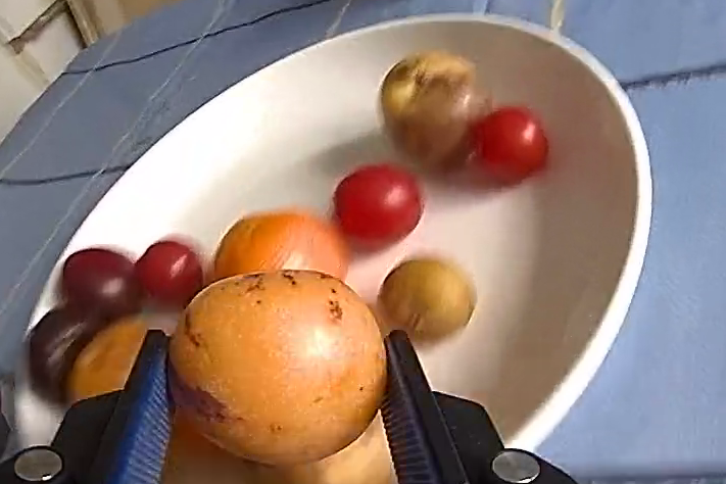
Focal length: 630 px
Which way across the photo must the red tomato at (375, 204) be dragged so that it reaches the red fruit at (171, 269)? Answer right or left.
left
If the gripper fingers can only open to 23mm, is the speckled orange fruit at (273, 356) too wide to fit between them? Return a boolean.
true
Would the red tomato at (375, 204) turn out narrow enough for fingers spreading to 20mm? Return a boolean.
false
